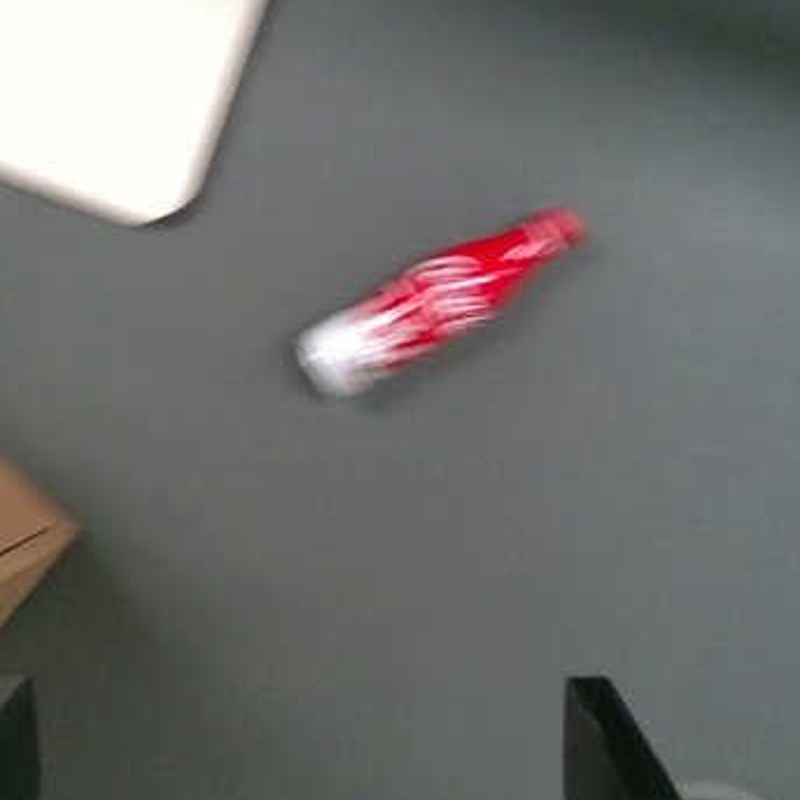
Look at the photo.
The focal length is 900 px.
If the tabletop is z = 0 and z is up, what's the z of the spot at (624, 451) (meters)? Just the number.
0.000
